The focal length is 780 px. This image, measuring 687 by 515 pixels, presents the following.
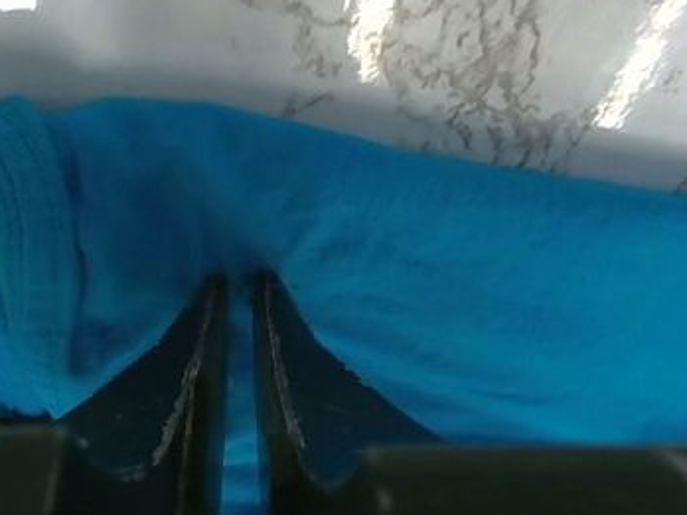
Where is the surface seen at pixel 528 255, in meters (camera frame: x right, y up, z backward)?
(0.034, 0.001, -0.152)

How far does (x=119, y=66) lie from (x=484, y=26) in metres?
0.06

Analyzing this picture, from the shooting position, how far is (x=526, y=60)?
0.409 ft

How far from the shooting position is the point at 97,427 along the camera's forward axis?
0.08m

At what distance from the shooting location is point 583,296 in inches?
6.43

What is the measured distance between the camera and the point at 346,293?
151 mm

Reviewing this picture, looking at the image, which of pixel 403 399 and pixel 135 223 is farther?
pixel 403 399

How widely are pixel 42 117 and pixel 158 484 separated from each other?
7.2 cm

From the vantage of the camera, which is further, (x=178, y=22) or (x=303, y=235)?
(x=303, y=235)

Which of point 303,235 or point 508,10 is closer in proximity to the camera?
point 508,10

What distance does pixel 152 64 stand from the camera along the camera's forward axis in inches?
4.52

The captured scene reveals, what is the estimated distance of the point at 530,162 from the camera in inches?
5.49

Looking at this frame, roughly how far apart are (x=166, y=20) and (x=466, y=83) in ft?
0.16

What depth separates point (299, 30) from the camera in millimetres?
115

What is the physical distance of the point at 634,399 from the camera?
19.0cm

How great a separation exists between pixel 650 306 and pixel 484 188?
5.2 centimetres

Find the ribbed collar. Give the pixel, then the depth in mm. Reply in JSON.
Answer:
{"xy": [8, 225], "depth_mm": 119}

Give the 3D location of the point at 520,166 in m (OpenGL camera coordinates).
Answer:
(0.031, 0.016, -0.140)
